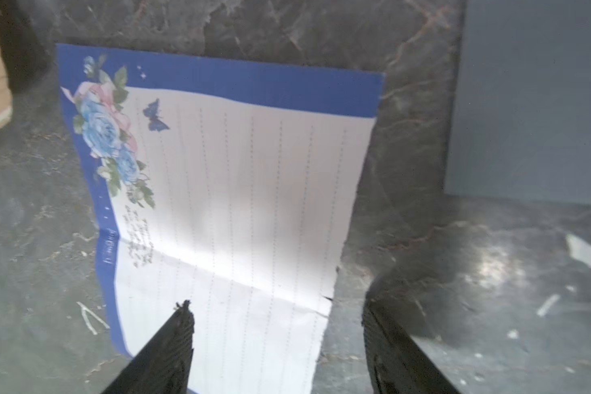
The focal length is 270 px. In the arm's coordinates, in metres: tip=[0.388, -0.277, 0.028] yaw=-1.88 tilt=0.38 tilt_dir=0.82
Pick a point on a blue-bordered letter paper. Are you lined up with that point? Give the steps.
Blue-bordered letter paper: at (227, 212)
Going straight down, the gripper lands at: (288, 299)
Offset right in the image ≈ -0.025 m
Offset up in the image ≈ 0.032 m
Image right, in the arm's axes = (cos(yaw), sin(yaw)) = (cos(-1.88), sin(-1.88)) = (-0.304, -0.953)
Image up, in the arm's axes = (-sin(yaw), cos(yaw)) = (0.953, -0.304)
Move = offset right * image right + offset up * image up = -0.025 * (-0.304, -0.953) + 0.032 * (0.953, -0.304) = (0.038, 0.014) m
New position = tip + move = (0.388, -0.277) + (0.038, 0.014) = (0.426, -0.263) m
Length of the move = sqrt(0.038^2 + 0.014^2) = 0.040 m
Lined up (within 0.02 m)? 0.040 >= 0.02, so no
